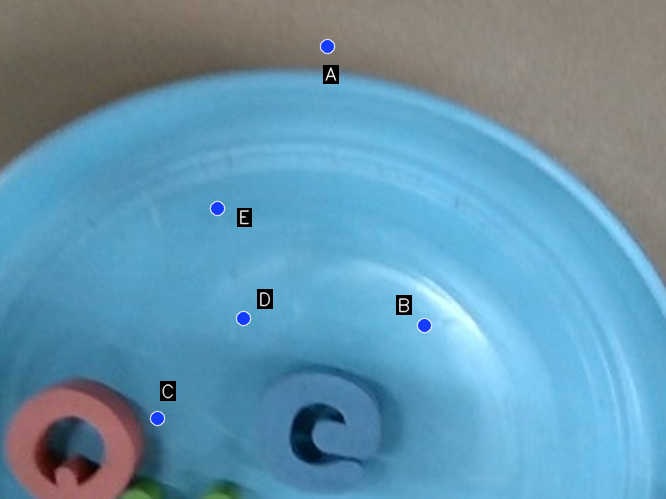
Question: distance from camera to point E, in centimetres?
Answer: 19.7 cm or so.

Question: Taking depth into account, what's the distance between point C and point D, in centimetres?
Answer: 3.5 cm or so.

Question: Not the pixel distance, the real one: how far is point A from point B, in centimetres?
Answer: Estimated: 7.1 cm.

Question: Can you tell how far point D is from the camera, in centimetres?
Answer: Estimated at 20.4 cm.

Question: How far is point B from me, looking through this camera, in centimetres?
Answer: I'd estimate 20.3 cm.

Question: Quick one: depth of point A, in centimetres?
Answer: Depth: 20.3 cm.

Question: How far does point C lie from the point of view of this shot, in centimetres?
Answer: I'd say 21.1 cm.

